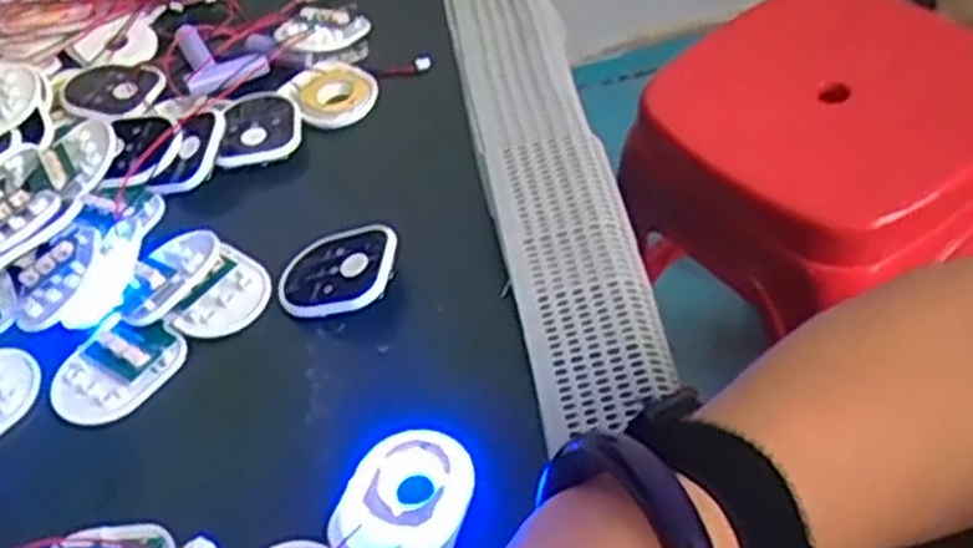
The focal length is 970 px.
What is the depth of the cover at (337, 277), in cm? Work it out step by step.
Opposite edges: (277, 288), (396, 259)
Actual size ≈ 5.7 cm
Apparent size = √((396 - 277)² + (288 - 259)²) = 122 px
Depth = focal length × actual size / apparent size = 970 × 5.7 / 122 = 45.3 cm
